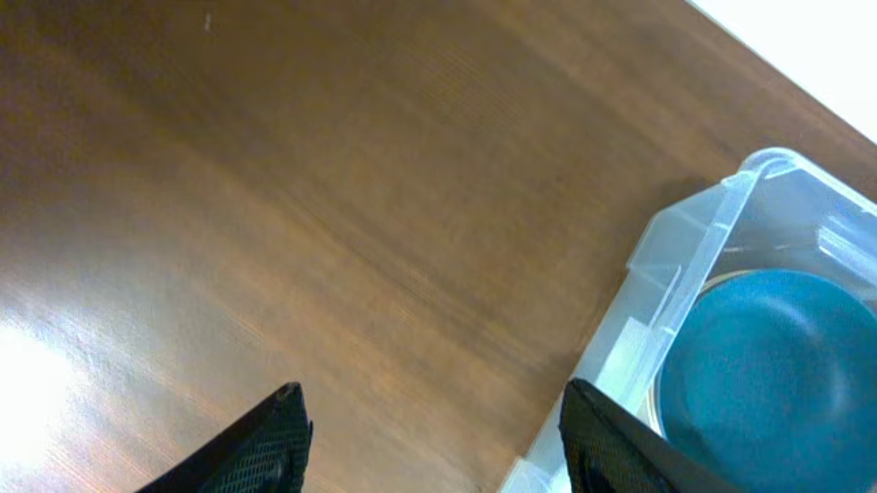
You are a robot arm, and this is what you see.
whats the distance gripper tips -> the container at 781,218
0.386m.
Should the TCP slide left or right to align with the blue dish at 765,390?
The answer is right.
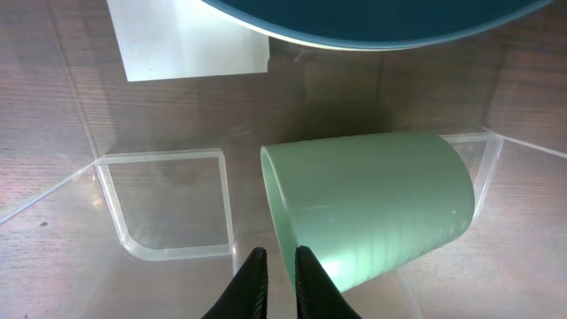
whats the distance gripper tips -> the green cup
0.049m.
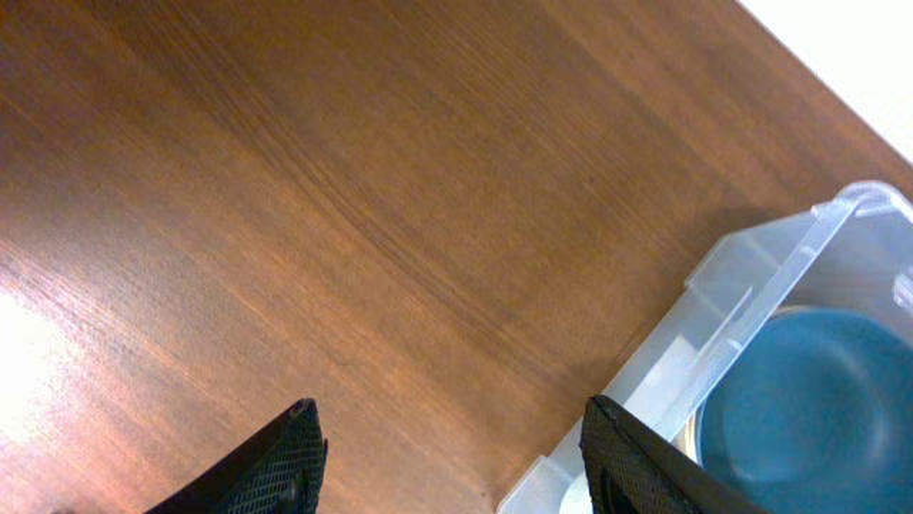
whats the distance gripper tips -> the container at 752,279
0.321m.
